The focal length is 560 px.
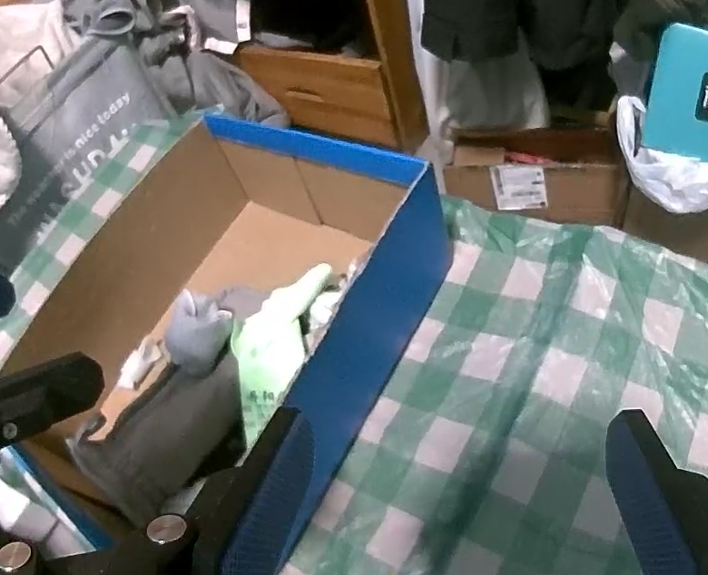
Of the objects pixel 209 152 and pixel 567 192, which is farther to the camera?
pixel 567 192

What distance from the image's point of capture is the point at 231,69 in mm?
1035

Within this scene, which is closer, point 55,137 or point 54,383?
point 54,383

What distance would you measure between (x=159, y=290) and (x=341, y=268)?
0.537ft

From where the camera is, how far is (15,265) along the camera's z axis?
62.8 centimetres

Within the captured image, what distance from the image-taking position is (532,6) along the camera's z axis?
21.35 inches

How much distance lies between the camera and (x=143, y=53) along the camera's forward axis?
0.922 metres

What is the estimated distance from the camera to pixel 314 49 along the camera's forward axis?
1.091 meters

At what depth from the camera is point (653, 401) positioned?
322 millimetres

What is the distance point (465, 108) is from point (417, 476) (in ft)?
2.075

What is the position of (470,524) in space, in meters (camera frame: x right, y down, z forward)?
(0.064, 0.140, 0.304)

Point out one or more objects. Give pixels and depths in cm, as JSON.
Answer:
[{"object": "box", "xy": [384, 291], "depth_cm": 34.2}]

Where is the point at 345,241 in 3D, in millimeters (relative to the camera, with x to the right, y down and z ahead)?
(-8, -38, 471)

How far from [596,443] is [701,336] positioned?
10.9 cm

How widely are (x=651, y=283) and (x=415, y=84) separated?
68.9 centimetres

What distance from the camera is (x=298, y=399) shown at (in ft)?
0.944

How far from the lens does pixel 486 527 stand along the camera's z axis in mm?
301

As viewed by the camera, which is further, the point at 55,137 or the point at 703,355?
the point at 55,137
